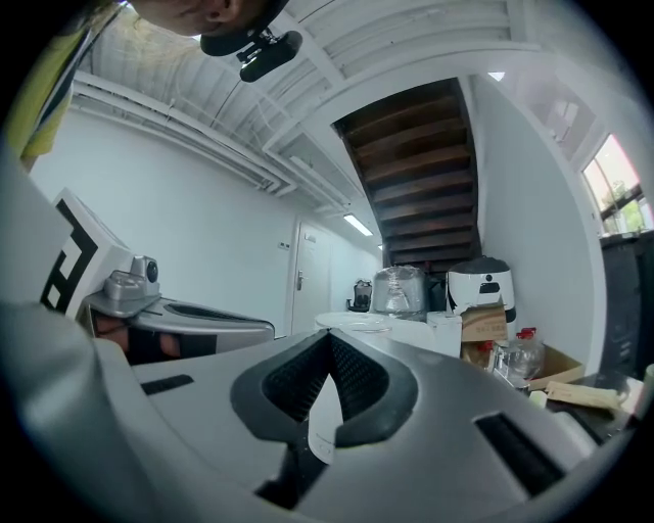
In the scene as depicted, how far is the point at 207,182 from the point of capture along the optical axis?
156.3cm

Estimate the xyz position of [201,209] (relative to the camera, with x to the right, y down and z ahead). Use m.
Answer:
(-1.557, -0.600, 1.523)

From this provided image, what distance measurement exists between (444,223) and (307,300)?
2528 millimetres

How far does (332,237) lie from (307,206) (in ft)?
3.260

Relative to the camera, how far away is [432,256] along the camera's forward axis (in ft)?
6.882

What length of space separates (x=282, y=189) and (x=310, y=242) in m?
1.131

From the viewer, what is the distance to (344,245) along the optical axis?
161.61 inches

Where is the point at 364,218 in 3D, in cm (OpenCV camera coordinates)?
(85.9, -99.3, 362.7)

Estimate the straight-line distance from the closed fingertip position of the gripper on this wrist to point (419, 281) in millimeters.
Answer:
1531

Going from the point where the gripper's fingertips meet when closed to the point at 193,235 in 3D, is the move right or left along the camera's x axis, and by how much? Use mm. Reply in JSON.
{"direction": "left", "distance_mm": 1581}

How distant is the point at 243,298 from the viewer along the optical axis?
6.217 feet

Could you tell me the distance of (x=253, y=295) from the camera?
2.016m

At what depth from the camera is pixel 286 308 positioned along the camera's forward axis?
7.955ft

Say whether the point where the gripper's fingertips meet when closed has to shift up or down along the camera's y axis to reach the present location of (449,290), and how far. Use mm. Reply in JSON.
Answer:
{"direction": "down", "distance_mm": 247}

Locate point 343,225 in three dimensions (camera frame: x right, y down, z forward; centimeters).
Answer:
(40.2, -90.9, 409.0)

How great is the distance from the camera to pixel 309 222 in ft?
9.864

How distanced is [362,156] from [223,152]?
1.649 metres

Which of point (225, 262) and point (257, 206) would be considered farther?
point (257, 206)

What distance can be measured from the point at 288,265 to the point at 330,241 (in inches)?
52.56

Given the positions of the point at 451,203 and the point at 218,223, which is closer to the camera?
the point at 451,203

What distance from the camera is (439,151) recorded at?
120.8cm

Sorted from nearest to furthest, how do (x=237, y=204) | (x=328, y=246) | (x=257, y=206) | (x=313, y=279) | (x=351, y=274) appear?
(x=237, y=204), (x=257, y=206), (x=313, y=279), (x=328, y=246), (x=351, y=274)

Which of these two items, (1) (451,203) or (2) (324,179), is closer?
(1) (451,203)

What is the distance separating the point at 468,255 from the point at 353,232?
3.043 meters

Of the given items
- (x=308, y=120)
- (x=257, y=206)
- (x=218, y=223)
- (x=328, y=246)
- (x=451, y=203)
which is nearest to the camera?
(x=308, y=120)

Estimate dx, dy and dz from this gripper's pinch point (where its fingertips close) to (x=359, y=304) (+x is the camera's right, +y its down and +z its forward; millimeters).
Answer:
(872, 1271, 4159)

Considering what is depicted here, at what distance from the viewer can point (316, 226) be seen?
317.2cm
